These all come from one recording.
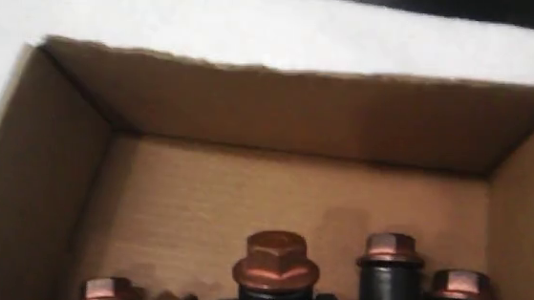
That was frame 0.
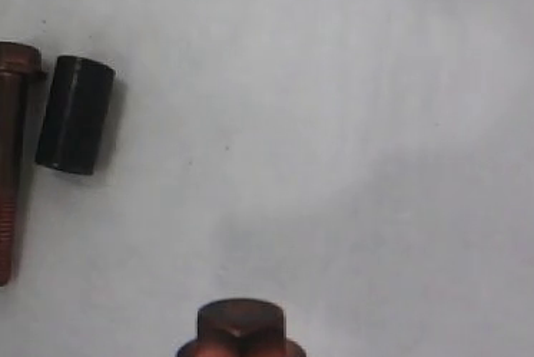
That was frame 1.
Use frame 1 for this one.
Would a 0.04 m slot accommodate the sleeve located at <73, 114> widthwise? Yep
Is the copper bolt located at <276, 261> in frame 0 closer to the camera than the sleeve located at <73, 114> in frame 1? Yep
